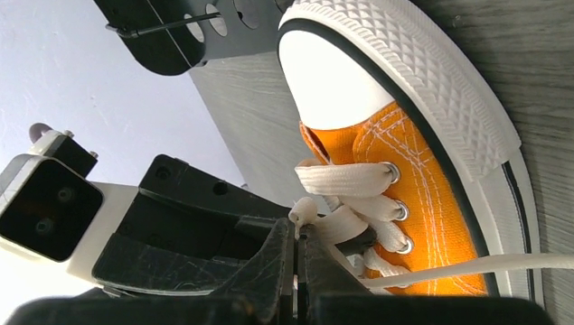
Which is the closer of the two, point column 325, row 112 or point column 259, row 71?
point column 325, row 112
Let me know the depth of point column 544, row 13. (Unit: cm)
10.1 cm
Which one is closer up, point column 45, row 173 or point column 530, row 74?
point column 530, row 74
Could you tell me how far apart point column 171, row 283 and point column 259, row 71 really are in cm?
21.7 cm
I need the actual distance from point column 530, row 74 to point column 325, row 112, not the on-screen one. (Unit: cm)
6.8 cm
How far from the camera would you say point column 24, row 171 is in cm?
18.9 cm
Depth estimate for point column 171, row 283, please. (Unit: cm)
16.8 cm
